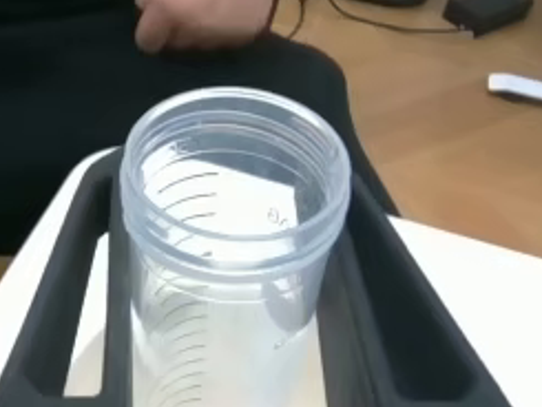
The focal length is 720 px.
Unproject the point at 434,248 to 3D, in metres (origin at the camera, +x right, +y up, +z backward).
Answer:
(0.064, -0.018, -0.302)

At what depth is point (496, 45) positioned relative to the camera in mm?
1751

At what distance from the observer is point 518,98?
1614 mm

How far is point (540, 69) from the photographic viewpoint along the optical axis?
1.70 metres

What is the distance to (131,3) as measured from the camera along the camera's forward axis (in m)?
0.56

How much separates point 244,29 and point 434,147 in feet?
3.19

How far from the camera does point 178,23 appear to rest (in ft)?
1.74

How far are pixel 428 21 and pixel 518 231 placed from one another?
654mm

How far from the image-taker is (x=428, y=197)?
1.37 meters

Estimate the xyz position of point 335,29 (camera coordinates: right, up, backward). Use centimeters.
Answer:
(14.0, 40.1, -169.9)

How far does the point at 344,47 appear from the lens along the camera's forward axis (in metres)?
1.66

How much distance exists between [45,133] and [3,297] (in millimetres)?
284

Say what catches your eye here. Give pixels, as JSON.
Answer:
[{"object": "empty clear test tube", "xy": [231, 231]}]

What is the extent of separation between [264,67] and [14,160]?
0.696 ft

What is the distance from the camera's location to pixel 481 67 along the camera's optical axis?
1.68 m
